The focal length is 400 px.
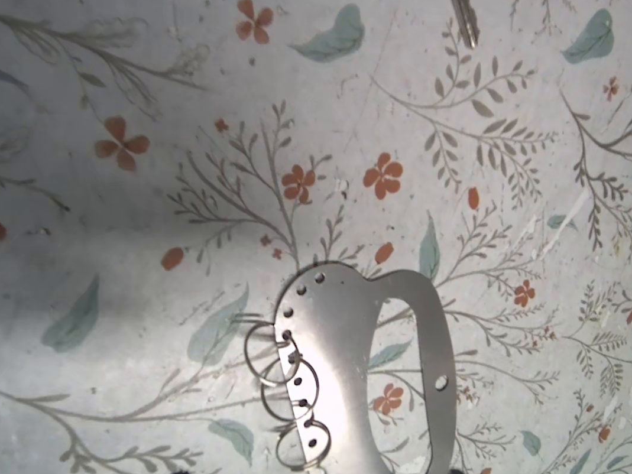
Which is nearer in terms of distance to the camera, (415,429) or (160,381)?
(160,381)

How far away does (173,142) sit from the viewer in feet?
0.42

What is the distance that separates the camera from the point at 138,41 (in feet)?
0.39

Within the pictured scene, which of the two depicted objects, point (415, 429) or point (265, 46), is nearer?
point (265, 46)

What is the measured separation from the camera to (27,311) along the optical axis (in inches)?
4.69

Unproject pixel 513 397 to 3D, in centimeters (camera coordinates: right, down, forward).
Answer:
(11.1, 8.5, 21.8)

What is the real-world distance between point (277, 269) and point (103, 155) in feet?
0.22

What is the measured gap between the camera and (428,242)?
0.17 meters

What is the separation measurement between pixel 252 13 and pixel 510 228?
144 mm

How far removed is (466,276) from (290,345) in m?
0.09

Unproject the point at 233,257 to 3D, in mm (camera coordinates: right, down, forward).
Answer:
(-30, 7, 142)

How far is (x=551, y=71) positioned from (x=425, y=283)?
0.11 metres

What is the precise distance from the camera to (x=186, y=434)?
14.6 cm

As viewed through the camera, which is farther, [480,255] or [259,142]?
[480,255]

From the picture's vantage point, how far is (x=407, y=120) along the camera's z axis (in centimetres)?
16.0

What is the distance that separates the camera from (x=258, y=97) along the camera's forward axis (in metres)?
0.14

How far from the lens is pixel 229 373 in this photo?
14.9cm

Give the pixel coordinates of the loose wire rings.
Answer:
(285,398)
